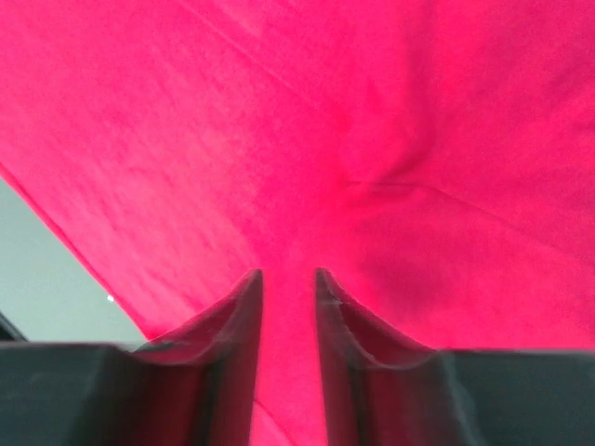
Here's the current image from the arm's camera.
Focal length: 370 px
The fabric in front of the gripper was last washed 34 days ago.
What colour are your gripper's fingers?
Black or dark grey
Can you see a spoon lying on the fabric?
No, there is no spoon on the fabric.
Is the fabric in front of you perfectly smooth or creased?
Creased
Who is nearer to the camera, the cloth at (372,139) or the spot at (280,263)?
cloth at (372,139)
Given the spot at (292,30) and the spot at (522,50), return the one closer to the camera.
spot at (522,50)
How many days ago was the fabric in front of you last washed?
34 days ago
